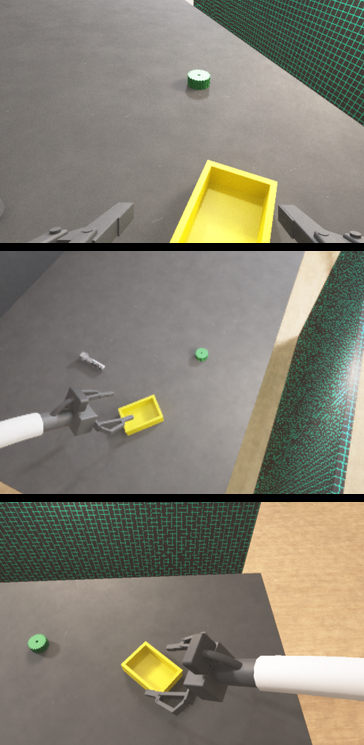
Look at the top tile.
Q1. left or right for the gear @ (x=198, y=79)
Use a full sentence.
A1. Relative to the end effector, the gear @ (x=198, y=79) falls on the left.

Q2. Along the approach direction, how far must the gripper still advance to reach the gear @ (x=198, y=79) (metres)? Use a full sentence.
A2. Counting only the direction the gripper points, the gear @ (x=198, y=79) is ahead of the jaw tips by 0.295 m.

